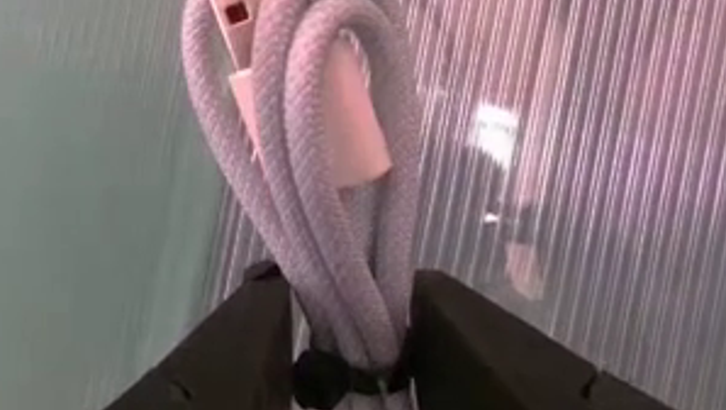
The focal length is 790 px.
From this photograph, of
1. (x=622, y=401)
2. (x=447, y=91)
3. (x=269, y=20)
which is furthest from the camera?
(x=447, y=91)

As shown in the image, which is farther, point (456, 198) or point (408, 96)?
point (456, 198)

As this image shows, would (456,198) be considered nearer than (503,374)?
No

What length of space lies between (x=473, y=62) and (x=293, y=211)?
73 mm

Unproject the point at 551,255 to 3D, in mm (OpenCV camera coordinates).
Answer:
(36, 9, 156)

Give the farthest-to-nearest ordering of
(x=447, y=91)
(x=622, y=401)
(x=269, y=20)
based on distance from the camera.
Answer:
(x=447, y=91) > (x=269, y=20) > (x=622, y=401)

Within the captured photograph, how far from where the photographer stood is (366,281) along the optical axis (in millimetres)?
97

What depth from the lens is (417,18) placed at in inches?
6.07

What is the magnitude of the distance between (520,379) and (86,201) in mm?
109

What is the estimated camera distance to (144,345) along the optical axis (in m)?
0.157

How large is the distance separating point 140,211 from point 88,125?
0.020 m

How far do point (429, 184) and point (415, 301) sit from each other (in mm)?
54

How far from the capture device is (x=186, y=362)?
0.075m

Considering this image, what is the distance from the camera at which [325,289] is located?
97mm

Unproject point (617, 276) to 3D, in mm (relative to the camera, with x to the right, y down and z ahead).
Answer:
(48, 13, 157)

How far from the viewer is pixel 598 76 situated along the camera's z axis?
155 millimetres

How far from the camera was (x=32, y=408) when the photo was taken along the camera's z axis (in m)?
0.158

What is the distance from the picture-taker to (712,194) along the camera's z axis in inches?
6.16

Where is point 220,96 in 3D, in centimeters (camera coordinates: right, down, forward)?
(-1.8, -1.4, 9.9)

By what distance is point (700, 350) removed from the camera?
0.157 metres

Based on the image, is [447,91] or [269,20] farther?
[447,91]

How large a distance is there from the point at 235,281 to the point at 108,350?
0.098ft

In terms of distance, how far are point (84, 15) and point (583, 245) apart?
10.9 centimetres
